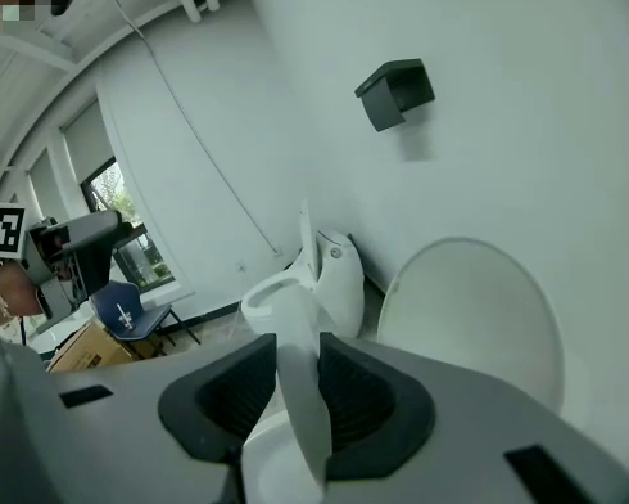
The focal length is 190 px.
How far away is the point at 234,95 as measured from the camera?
1090 mm

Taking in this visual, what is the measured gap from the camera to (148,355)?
1188mm

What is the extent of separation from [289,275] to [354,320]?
1.406 ft

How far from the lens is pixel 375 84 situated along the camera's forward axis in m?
0.349

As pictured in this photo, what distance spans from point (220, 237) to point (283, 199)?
58.6 cm

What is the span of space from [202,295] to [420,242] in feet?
5.597

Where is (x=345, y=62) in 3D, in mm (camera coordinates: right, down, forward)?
(127, -662, 509)

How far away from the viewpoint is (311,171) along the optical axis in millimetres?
1395

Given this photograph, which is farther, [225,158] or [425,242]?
[225,158]

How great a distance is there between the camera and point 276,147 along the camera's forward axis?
1286 mm

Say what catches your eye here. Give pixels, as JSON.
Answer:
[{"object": "white plastic toilet seat", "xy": [298, 349]}]

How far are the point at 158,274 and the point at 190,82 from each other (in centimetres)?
187.7

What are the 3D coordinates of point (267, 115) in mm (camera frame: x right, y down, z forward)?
(-326, -993, 1191)

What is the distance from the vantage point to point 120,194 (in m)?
1.395

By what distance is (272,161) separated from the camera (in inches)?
51.77

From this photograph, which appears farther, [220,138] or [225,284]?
[225,284]

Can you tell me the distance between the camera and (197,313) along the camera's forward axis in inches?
63.38

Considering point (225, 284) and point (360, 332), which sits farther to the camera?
point (225, 284)
